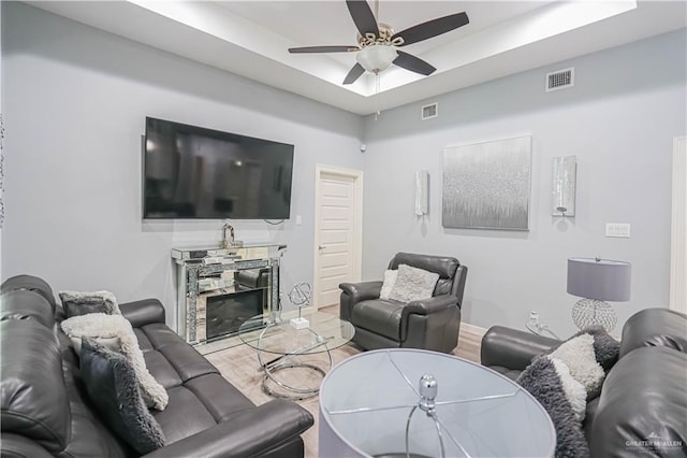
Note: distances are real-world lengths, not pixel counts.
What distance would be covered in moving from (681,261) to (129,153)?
5.06 metres

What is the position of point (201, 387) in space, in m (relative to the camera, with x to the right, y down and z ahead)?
(-0.75, 0.84, 1.80)

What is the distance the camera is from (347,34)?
143 inches

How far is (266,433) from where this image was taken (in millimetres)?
1206

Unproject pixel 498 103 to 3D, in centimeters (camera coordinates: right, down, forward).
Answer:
(183, -147, 399)

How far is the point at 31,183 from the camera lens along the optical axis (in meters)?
2.80

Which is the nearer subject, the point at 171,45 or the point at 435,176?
the point at 171,45

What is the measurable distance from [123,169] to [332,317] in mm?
2457

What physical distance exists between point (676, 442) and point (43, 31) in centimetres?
435

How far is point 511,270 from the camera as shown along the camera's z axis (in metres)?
3.88

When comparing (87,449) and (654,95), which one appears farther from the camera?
(654,95)

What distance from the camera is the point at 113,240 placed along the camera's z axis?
127 inches

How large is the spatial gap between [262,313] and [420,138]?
124 inches

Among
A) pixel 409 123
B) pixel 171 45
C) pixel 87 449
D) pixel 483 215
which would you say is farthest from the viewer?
pixel 409 123

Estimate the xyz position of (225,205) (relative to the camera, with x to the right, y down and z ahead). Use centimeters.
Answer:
(-133, -26, 384)

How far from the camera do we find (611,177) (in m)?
3.22

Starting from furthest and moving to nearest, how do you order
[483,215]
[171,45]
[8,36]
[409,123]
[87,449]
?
[409,123] → [483,215] → [171,45] → [8,36] → [87,449]

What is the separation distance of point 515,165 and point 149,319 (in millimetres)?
3974

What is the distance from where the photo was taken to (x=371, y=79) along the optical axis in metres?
4.50

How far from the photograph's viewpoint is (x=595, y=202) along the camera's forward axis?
3.32 metres

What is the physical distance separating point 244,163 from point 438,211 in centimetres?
254

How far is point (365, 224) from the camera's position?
545cm

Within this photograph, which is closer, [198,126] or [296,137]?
[198,126]
